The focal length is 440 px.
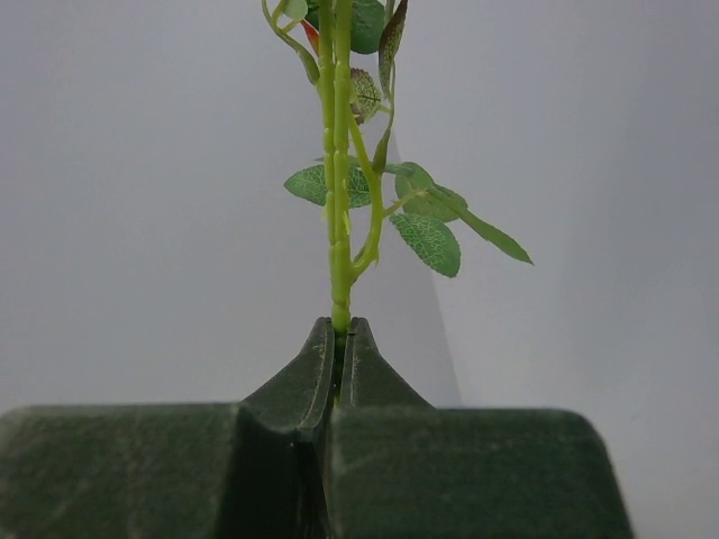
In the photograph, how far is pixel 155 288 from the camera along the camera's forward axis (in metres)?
0.521

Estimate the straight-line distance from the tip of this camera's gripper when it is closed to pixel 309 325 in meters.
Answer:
0.468

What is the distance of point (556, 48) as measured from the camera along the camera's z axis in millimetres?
363

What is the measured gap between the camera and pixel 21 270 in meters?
0.463

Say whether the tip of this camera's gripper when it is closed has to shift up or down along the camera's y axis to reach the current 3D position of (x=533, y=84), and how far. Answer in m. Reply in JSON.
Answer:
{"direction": "up", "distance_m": 0.188}

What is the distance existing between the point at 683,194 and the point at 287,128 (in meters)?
0.434

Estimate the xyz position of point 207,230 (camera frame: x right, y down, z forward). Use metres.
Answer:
(-0.190, -0.050, 0.538)

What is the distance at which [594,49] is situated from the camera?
1.103 ft

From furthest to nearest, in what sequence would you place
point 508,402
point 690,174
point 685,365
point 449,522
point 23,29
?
point 508,402 > point 23,29 > point 685,365 > point 690,174 > point 449,522

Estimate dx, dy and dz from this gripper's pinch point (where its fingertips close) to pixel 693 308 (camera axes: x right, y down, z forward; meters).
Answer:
(0.266, 0.009, 0.193)

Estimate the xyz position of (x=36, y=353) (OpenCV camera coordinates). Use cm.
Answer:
(-35.5, 8.9, 47.5)

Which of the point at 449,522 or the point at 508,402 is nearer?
the point at 449,522

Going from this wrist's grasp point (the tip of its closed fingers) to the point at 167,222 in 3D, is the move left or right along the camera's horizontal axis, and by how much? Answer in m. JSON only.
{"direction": "left", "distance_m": 0.224}

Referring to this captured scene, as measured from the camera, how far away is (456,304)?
0.648m

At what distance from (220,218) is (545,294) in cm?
39.0

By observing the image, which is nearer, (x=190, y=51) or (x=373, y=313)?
(x=190, y=51)

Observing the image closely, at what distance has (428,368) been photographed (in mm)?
714

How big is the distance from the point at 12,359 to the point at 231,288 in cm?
24.0

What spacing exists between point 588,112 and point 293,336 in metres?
0.429

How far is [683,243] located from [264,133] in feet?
1.499

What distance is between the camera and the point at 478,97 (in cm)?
45.9

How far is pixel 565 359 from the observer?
0.489m

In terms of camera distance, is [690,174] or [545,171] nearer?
[690,174]

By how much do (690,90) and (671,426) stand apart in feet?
0.960

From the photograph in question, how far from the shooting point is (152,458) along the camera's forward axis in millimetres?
32

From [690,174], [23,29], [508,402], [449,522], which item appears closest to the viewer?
[449,522]

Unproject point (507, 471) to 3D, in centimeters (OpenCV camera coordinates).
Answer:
(1.0, 1.4, 3.1)
